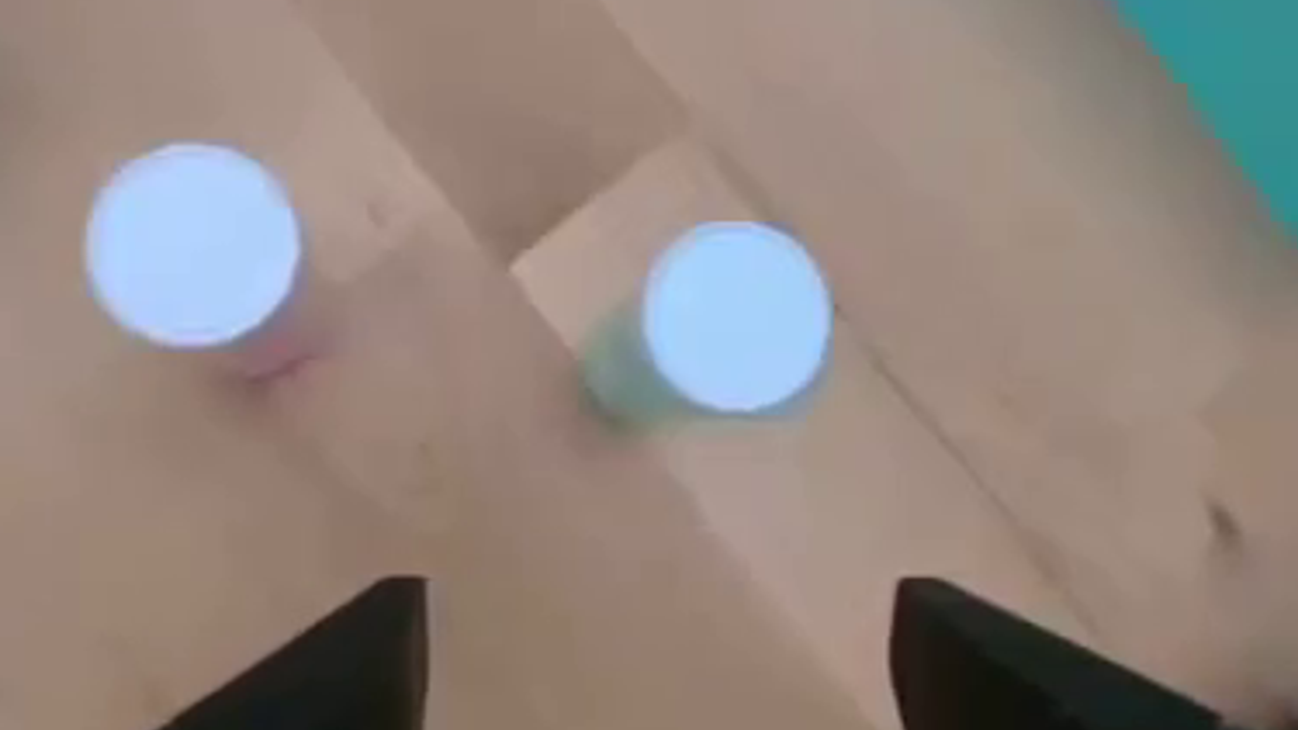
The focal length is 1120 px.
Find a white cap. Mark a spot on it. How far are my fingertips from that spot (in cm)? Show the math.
Where the fingertips would meet: at (686, 623), depth ≈ 10.9 cm
White cap: at (735, 306), depth ≈ 14.4 cm
Forward = object depth − fingertip depth = 14.4 − 10.9 = 3.5 cm
Right of the fingertips ≈ 1.0 cm
Down from the fingertips ≈ -3.5 cm
Total distance = √(forward² + right² + down²) = √(3.5² + 1.0² + (-3.5)²) = 5.0 cm
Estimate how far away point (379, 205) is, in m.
0.20
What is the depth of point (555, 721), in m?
0.20
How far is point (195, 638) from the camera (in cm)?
19.0
